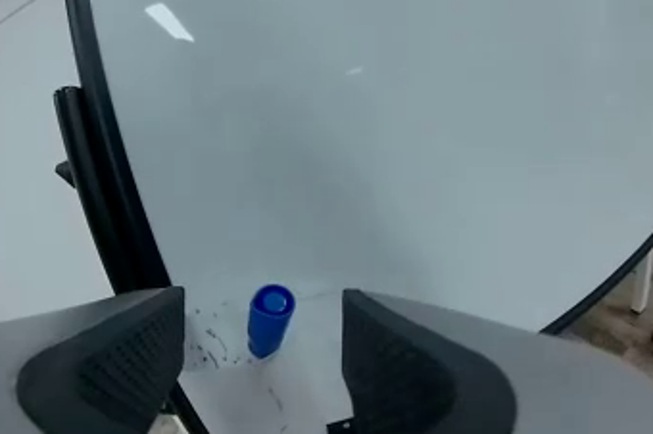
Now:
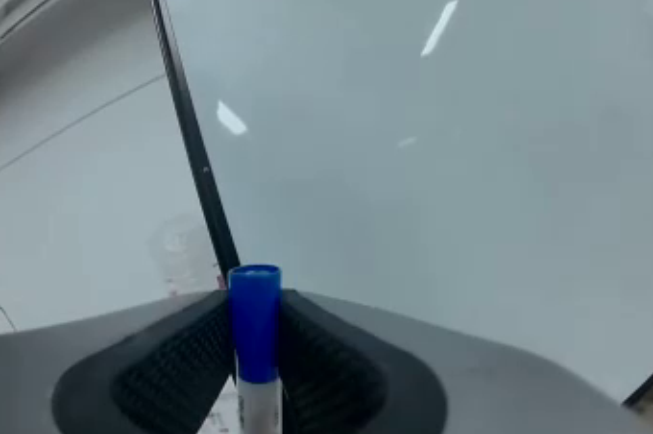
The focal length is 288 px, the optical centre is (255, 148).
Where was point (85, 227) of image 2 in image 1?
[14, 133]
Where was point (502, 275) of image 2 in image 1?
[439, 74]
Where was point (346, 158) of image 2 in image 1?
out of view
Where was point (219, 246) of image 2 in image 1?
[82, 31]
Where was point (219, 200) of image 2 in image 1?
out of view
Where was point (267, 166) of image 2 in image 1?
out of view
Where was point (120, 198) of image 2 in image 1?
[48, 99]
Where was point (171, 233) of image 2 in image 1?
hidden
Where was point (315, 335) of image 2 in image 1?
on the gripper
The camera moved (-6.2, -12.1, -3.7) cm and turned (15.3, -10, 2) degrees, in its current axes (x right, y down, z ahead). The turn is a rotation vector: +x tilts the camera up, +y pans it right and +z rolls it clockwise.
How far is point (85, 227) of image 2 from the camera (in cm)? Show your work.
In image 1: (14, 133)
Lens distortion: too large to triangulate
Depth by eye ~ 139.4 cm
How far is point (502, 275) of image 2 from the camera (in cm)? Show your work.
In image 1: (439, 74)
Lens distortion: too large to triangulate
Depth by eye ~ 19.3 cm
